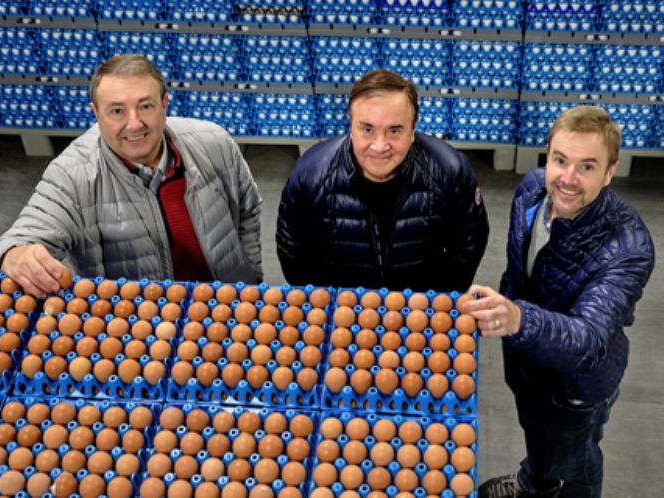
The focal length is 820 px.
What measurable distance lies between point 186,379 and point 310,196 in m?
1.25

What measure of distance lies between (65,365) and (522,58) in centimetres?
475

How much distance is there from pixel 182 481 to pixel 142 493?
14cm

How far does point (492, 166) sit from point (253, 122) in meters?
2.19

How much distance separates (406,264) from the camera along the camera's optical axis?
410 cm

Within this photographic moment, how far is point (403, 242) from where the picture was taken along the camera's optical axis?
4.00 metres

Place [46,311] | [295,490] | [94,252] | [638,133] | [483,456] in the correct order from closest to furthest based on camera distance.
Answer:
[295,490] → [46,311] → [94,252] → [483,456] → [638,133]

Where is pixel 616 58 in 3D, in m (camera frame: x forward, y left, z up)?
(6.49, -2.26, 1.51)

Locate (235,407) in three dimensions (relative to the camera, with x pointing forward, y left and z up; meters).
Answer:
(3.03, 0.36, -0.59)

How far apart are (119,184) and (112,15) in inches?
134

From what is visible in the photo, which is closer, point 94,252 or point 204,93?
point 94,252

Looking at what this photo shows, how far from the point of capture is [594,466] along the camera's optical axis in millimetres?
4091

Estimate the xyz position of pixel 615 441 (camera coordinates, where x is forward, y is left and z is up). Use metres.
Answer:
(5.18, -1.79, -1.22)

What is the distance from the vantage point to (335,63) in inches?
267

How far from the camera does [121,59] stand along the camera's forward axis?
366cm

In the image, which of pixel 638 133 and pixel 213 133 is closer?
pixel 213 133

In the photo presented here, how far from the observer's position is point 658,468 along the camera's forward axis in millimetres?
5007

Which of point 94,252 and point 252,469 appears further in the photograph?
point 94,252

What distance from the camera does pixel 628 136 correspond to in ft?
22.6

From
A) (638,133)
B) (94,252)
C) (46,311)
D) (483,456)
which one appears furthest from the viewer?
(638,133)

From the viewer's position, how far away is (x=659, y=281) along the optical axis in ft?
20.4

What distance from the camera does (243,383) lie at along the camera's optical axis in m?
3.05

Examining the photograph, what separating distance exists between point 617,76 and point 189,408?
4941mm
